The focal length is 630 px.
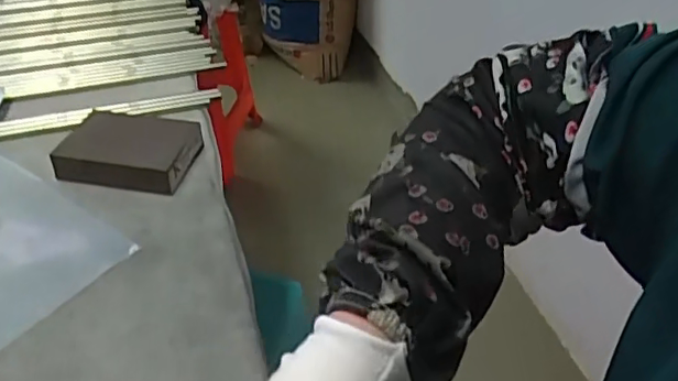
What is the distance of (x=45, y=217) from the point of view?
45.4 centimetres

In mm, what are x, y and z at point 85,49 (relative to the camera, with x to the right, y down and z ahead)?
(-268, -149, 669)

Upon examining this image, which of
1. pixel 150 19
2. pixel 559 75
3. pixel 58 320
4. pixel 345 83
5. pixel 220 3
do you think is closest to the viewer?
pixel 559 75

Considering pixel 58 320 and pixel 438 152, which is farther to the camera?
pixel 58 320

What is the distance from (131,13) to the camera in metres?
0.733

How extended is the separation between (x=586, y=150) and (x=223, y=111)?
170.3 cm

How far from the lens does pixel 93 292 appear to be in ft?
1.319

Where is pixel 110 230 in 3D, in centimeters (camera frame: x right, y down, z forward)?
(-16.1, 2.8, 44.8)

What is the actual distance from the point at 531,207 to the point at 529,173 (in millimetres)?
22

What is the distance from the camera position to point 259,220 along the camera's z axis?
70.52 inches

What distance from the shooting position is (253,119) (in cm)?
207.4

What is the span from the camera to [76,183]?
49.1 cm

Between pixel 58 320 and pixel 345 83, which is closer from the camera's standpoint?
pixel 58 320

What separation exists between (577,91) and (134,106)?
0.407 meters

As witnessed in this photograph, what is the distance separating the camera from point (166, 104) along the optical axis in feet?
1.911

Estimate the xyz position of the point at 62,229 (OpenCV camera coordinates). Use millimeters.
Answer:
(-195, 28, 447)

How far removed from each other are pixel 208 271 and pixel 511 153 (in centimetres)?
21.1

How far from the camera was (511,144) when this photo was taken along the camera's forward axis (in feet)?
1.017

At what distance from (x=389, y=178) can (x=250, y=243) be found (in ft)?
4.885

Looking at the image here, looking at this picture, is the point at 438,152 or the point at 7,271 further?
the point at 7,271

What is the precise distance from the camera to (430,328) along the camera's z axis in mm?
263

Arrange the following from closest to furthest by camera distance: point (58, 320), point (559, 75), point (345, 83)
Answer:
point (559, 75), point (58, 320), point (345, 83)

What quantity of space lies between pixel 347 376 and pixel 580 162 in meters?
0.142
